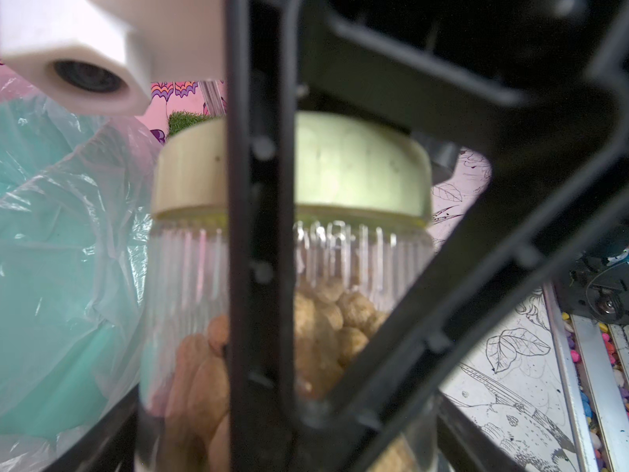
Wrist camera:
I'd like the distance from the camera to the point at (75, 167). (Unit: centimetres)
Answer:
12.4 cm.
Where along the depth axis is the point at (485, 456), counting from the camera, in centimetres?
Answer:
6.6 cm.
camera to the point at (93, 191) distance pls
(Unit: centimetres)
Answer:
12.8 cm.
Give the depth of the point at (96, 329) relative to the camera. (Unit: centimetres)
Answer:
14.7 cm.
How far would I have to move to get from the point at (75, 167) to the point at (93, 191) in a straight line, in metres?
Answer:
0.014 m.
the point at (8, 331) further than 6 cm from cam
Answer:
Yes.
